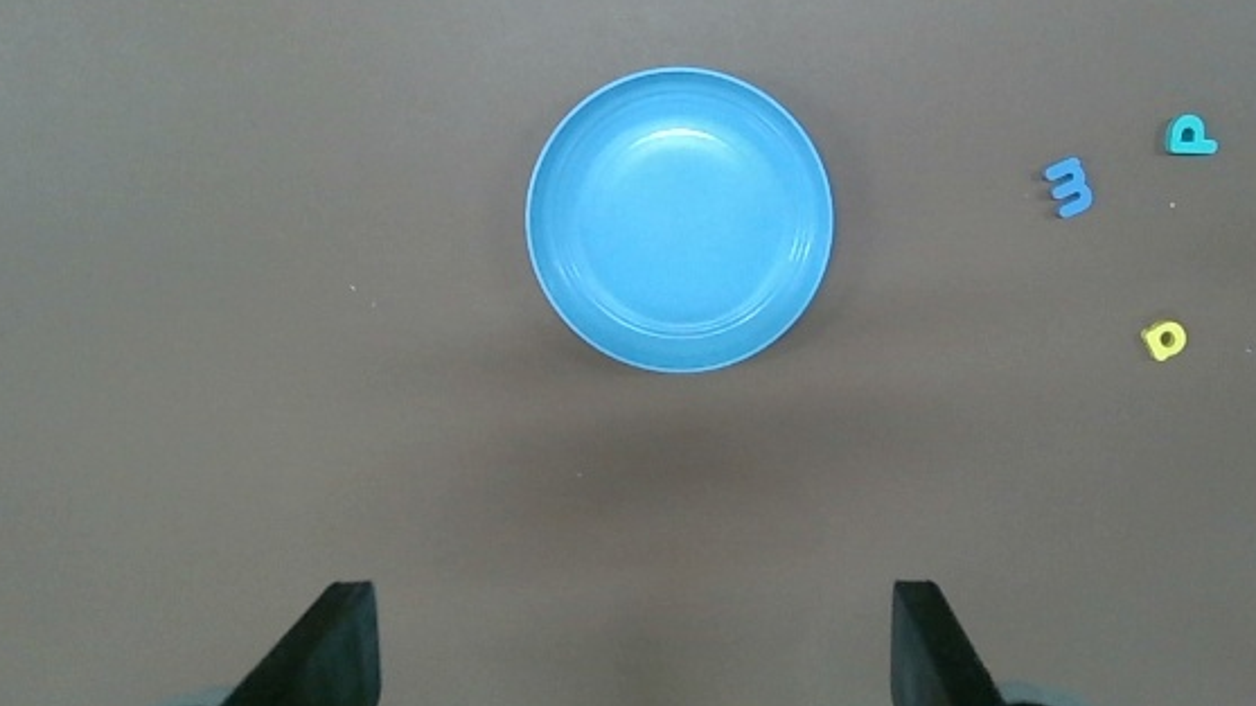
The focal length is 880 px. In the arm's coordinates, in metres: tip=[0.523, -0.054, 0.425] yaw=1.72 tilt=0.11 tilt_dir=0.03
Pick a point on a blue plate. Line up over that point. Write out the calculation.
Blue plate: at (677, 206)
Going straight down, the gripper lands at: (685, 238)
Gap right in the picture ≈ -0.005 m
Gap up in the picture ≈ 0.021 m
Picture right, in the arm's axes = (cos(yaw), sin(yaw)) = (cos(1.72), sin(1.72)) = (-0.149, 0.989)
Picture up, in the arm's axes = (-sin(yaw), cos(yaw)) = (-0.989, -0.149)
Move = gap right * picture right + gap up * picture up = -0.005 * (-0.149, 0.989) + 0.021 * (-0.989, -0.149) = (-0.020, -0.008) m
New position = tip + move = (0.523, -0.054) + (-0.020, -0.008) = (0.503, -0.062) m
Distance to move = sqrt((-0.020)^2 + (-0.008)^2) = 0.022 m
Already lined up (within 0.02 m)? 0.022 >= 0.02, so no
